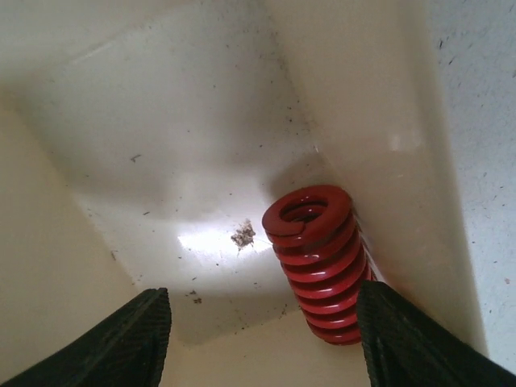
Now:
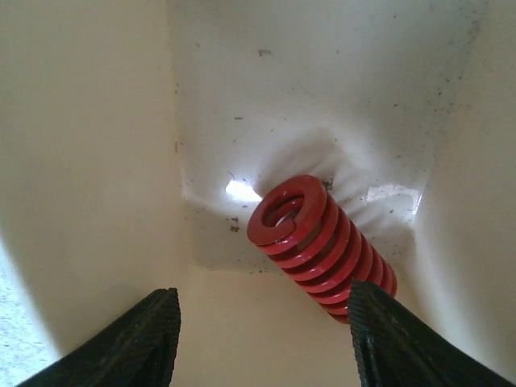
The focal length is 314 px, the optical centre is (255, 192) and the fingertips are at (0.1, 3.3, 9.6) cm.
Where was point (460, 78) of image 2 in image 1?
[299, 101]
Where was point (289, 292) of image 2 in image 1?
[273, 339]
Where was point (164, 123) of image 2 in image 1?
[89, 244]
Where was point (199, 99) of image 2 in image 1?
[110, 213]
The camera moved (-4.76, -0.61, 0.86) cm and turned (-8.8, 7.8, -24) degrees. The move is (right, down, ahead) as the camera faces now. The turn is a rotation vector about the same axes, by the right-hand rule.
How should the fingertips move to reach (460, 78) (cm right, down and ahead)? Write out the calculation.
Match in image 1: (299, 101)
Lens distortion: small
Corrected for the turn = (299, 101) rotated by (8.8, -7.8, 24) degrees = (303, 68)
Disparity in x = 303 - 460 = -157 px
Pixels from centre = 303 - 255 = 48 px
Depth = (focal length * move right - pixels from centre * move ahead) / disparity = (314 * (-4.76) - 48 * 0.86) / (-157) = (-1494.64 - 41.28) / (-157) = -1535.92 / (-157) = 9.8 cm
Right of the camera = (x - centre x) * depth / focal length = (460 - 255) * 9.8 / 314 = 6.4 cm
Down from the camera = (y - centre y) * depth / focal length = (78 - 192) * 9.8 / 314 = -3.6 cm
Offset = (right, down, depth) - fingertips = (6.4, -3.6, 9.8) - (0.1, 3.3, 9.6) = (6.3, -6.9, 0.2) cm
If I closed now, would that point be between the fingertips? no
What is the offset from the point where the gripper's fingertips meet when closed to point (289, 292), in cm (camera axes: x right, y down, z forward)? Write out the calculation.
Match in image 1: (273, 339)
Lens distortion: small
Corrected for the turn = (273, 339) rotated by (8.8, -7.8, 24) degrees = (182, 273)
Disparity in x = 182 - 289 = -107 px
Pixels from centre = 182 - 255 = -73 px
Depth = (focal length * move right - pixels from centre * move ahead) / disparity = (314 * (-4.76) - (-73) * 0.86) / (-107) = (-1494.64 - (-62.78)) / (-107) = -1431.86 / (-107) = 13.4 cm
Right of the camera = (x - centre x) * depth / focal length = (289 - 255) * 13.4 / 314 = 1.5 cm
Down from the camera = (y - centre y) * depth / focal length = (292 - 192) * 13.4 / 314 = 4.3 cm
Offset = (right, down, depth) - fingertips = (1.5, 4.3, 13.4) - (0.1, 3.3, 9.6) = (1.4, 1.0, 3.8) cm
If I closed now, would that point be between the fingertips? no
